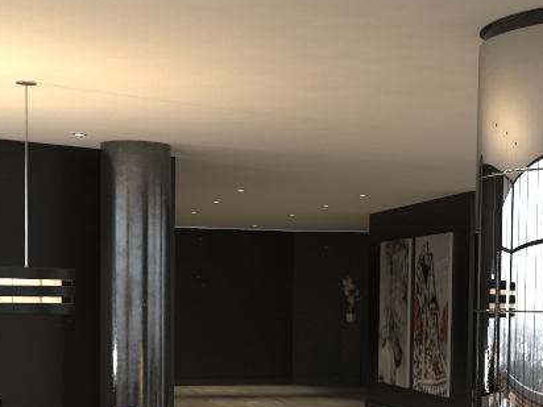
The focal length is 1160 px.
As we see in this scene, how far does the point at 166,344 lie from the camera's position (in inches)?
367

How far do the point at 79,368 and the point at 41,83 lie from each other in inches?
131

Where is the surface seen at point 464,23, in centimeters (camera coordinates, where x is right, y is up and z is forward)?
(84, 78, 519)

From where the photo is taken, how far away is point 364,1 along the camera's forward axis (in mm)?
4887

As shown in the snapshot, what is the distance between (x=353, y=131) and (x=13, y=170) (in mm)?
2764

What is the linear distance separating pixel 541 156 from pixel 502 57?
497 millimetres

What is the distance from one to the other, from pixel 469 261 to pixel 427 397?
79.2 inches

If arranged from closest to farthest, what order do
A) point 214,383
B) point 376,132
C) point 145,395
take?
point 376,132, point 145,395, point 214,383

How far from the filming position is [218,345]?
797 inches

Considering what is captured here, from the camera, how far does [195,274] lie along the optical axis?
20.2 m

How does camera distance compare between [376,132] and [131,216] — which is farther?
[131,216]

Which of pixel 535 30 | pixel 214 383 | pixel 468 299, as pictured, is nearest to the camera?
pixel 535 30

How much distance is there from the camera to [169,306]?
9.41 meters

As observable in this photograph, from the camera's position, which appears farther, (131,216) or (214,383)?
(214,383)

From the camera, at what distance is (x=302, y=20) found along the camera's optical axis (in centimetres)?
523

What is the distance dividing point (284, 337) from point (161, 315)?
11.4 metres

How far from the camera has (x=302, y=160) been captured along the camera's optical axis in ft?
33.7

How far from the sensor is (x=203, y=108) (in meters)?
7.66

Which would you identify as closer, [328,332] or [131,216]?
[131,216]

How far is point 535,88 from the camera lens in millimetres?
4872

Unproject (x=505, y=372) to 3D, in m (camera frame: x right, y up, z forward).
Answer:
(1.00, -0.71, 4.88)

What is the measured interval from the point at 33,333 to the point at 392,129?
131 inches

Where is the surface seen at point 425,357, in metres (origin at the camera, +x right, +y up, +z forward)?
(1.84, -1.83, 13.76)
